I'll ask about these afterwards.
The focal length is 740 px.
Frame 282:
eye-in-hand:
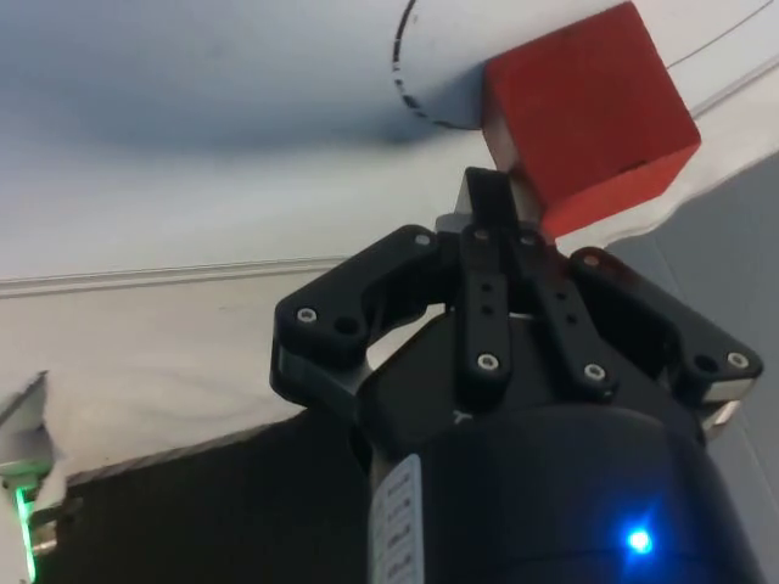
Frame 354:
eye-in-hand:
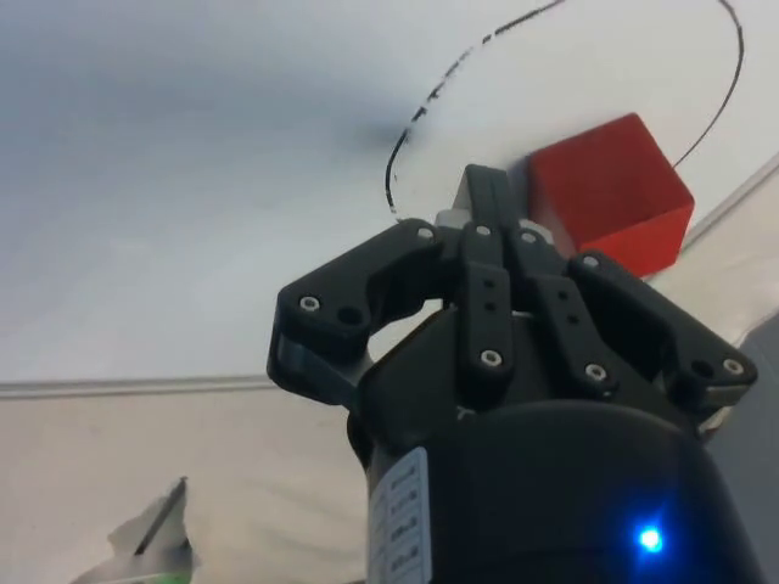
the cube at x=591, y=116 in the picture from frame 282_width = 47mm
